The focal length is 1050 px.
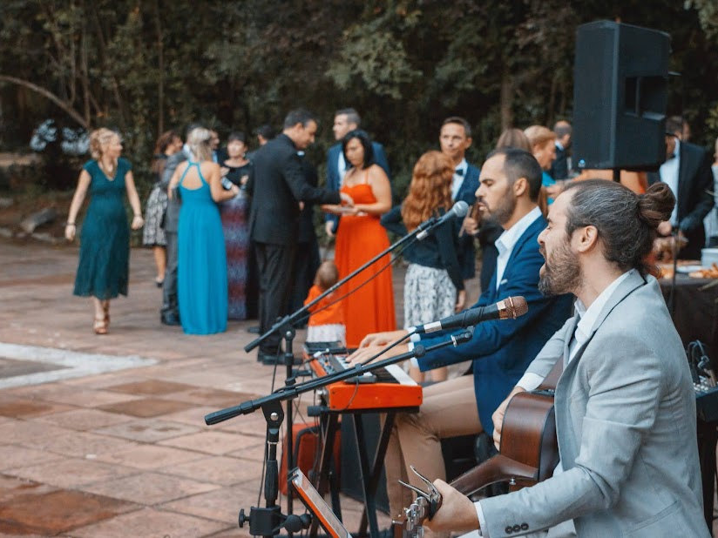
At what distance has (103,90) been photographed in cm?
2166

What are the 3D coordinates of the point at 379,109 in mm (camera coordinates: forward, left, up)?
(17840, -349, 2723)

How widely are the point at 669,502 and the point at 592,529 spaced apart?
0.20 m

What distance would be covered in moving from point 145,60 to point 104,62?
110cm

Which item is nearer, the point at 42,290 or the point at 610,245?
the point at 610,245

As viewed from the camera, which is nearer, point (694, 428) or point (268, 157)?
point (694, 428)

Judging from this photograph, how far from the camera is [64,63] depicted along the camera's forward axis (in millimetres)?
20623

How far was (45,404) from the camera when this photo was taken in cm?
708

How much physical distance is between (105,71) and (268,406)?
1825 centimetres

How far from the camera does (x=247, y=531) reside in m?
4.71

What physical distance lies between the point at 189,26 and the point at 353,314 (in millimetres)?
12661

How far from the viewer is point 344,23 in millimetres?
16177

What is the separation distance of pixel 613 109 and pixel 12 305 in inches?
316

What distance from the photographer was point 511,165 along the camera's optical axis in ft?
14.6

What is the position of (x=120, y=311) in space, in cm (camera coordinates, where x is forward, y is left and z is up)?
(1154, 262, -46)

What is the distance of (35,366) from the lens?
8408 millimetres

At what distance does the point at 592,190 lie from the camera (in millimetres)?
2696

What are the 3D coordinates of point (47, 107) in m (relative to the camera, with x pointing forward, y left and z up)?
(23.00, 6.80, 3.53)

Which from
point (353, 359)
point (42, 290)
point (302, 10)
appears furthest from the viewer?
point (302, 10)

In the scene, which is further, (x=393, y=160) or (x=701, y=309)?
(x=393, y=160)

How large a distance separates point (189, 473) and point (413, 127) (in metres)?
12.8

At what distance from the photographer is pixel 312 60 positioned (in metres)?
16.6

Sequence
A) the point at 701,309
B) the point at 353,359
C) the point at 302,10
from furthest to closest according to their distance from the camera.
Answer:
the point at 302,10
the point at 701,309
the point at 353,359
